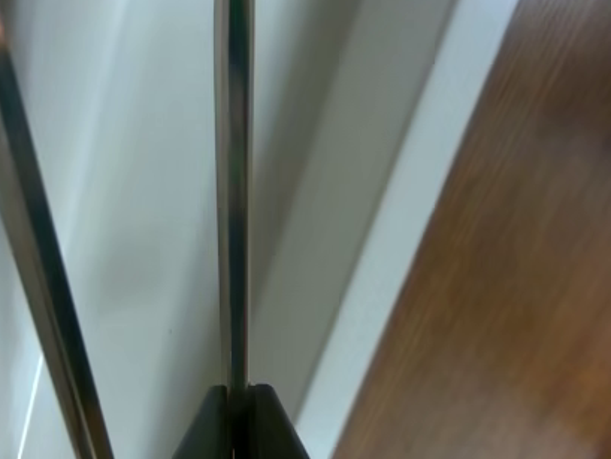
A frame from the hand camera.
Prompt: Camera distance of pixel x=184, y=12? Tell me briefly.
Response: The camera is separated from pixel x=184, y=12 by 15.2 centimeters.

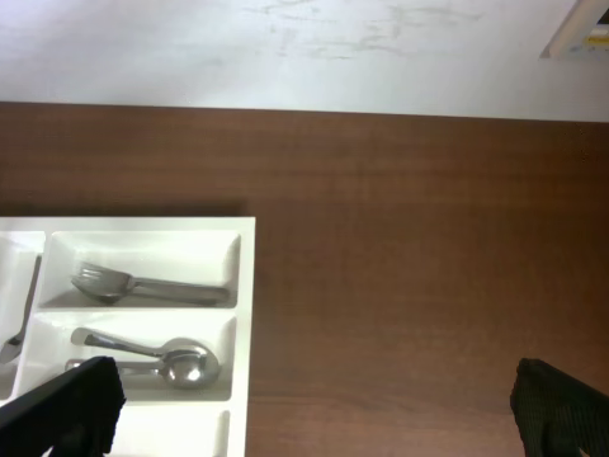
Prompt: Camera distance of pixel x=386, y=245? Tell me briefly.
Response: The camera is separated from pixel x=386, y=245 by 56.5 centimeters.

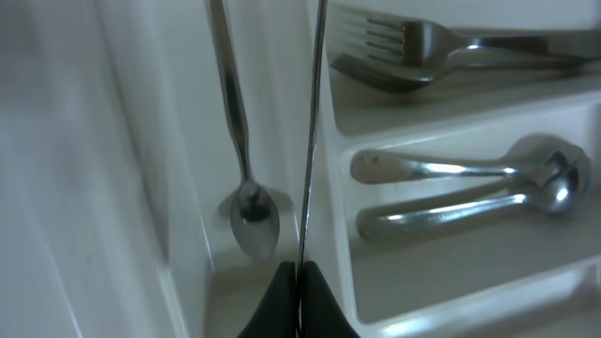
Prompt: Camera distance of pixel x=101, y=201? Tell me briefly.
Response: The camera is separated from pixel x=101, y=201 by 16.6 centimeters.

